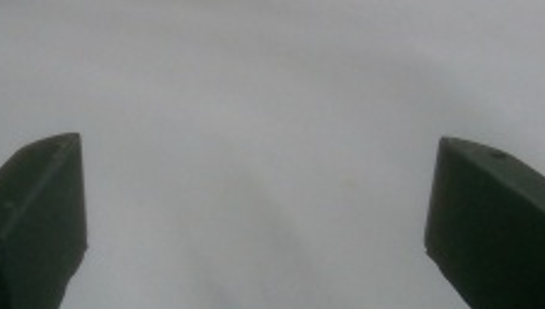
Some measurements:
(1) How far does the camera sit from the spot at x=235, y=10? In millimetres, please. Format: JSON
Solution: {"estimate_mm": 270}
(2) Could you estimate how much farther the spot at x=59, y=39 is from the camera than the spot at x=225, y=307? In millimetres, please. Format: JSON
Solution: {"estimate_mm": 68}
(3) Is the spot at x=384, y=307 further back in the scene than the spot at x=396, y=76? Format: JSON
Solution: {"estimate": false}
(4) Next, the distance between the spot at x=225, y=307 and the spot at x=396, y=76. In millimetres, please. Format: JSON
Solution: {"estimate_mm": 133}
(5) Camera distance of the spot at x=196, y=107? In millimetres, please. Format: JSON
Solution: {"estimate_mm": 235}
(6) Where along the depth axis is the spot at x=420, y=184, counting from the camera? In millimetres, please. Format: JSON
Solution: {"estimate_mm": 219}
